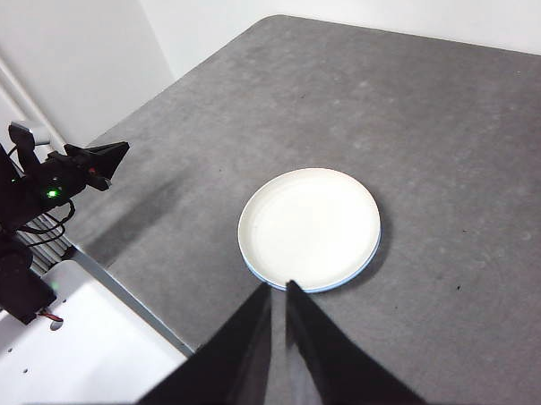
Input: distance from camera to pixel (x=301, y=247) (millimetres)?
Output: 567 millimetres
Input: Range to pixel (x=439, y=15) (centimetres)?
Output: 80.6 centimetres
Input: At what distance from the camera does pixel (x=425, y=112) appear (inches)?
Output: 27.6 inches
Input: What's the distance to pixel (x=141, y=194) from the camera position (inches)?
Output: 28.7 inches
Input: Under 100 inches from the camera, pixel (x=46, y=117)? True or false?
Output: true
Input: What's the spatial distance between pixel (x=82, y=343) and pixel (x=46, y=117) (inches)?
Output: 41.9 inches
